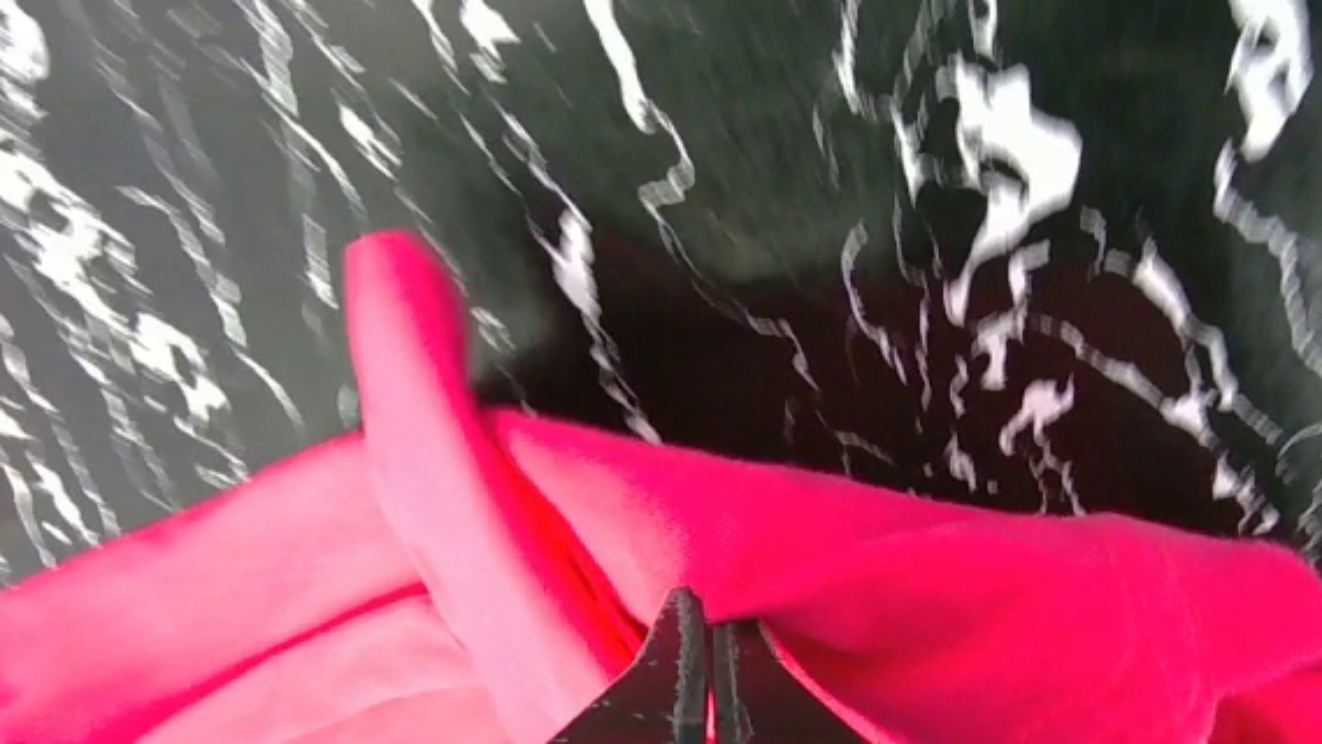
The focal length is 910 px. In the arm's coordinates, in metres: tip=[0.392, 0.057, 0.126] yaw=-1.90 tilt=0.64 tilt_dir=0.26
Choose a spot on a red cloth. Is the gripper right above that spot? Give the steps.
Red cloth: at (1049, 663)
Going straight down, the gripper lands at: (877, 428)
Offset right in the picture: about 0.052 m
Offset up in the picture: about -0.023 m
Picture right, in the arm's axes = (cos(yaw), sin(yaw)) = (cos(-1.90), sin(-1.90)) = (-0.323, -0.946)
Picture up, in the arm's axes = (-sin(yaw), cos(yaw)) = (0.946, -0.323)
Move = offset right * picture right + offset up * picture up = 0.052 * (-0.323, -0.946) + (-0.023) * (0.946, -0.323) = (-0.039, -0.042) m
New position = tip + move = (0.392, 0.057) + (-0.039, -0.042) = (0.353, 0.015) m
Length of the move = sqrt((-0.039)^2 + (-0.042)^2) = 0.057 m
Lined up (within 0.02 m)? 0.057 >= 0.02, so no
